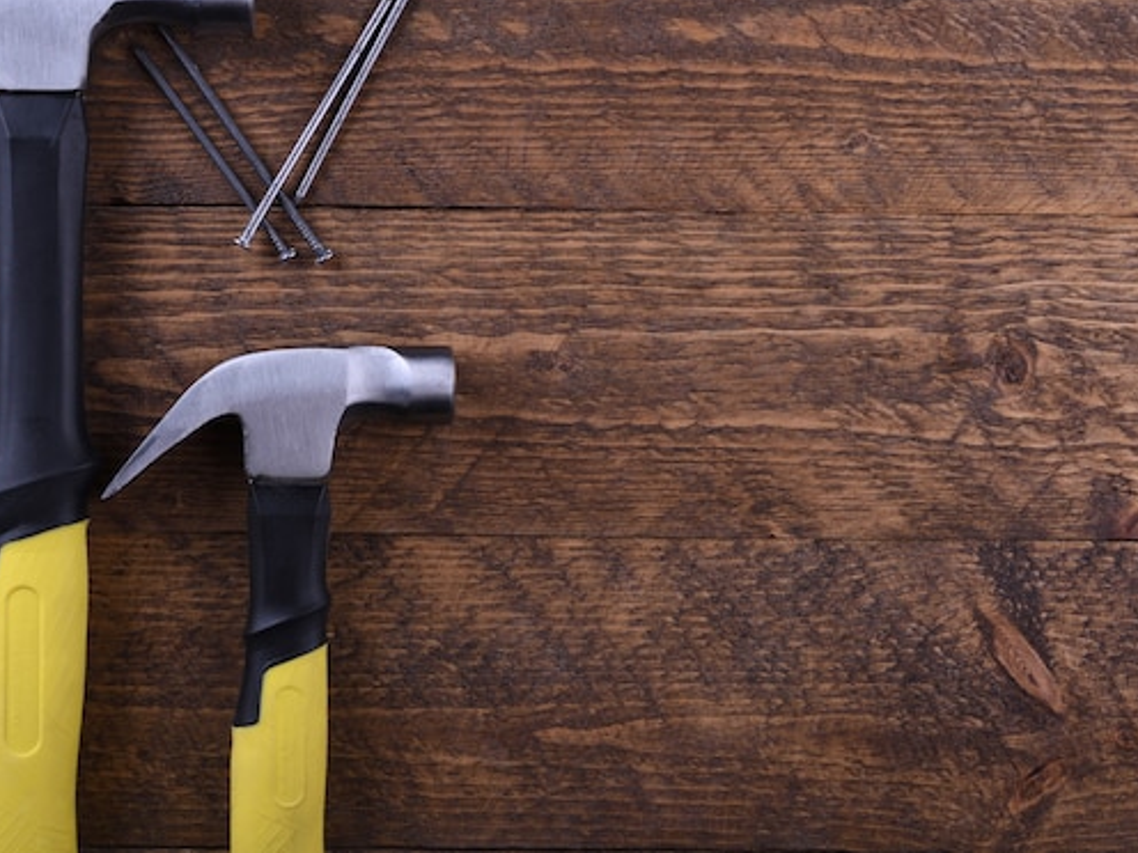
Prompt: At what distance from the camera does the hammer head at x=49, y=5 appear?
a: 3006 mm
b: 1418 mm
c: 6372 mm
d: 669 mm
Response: d: 669 mm

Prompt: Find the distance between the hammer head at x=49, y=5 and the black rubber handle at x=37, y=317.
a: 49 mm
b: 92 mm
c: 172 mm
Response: b: 92 mm

